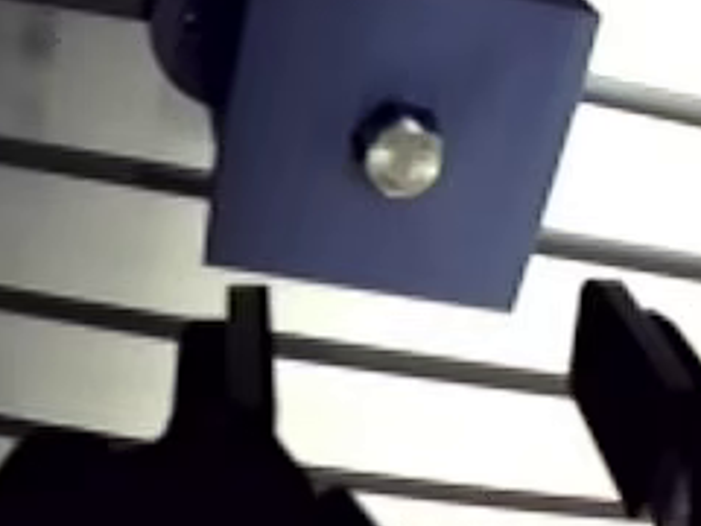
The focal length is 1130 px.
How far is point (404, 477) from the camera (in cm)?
37.9
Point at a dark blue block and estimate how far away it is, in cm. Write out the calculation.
Position in the image: (410, 13)
Endpoints: (230, 78), (565, 134)
Size in the image = √((565 - 230)² + (134 - 78)²) = 340 px
Physical size ≈ 7.4 cm
Depth = focal length × physical size / size in the image = 1130 × 7.4 / 340 = 24.6 cm
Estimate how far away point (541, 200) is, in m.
0.25
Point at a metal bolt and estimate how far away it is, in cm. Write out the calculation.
Position in the image: (398, 138)
Endpoints: (400, 109), (400, 197)
Size in the image = 197 - 109 = 88 px
Physical size ≈ 1.9 cm
Depth = focal length × physical size / size in the image = 1130 × 1.9 / 88 = 24.4 cm
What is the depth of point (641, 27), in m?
0.30
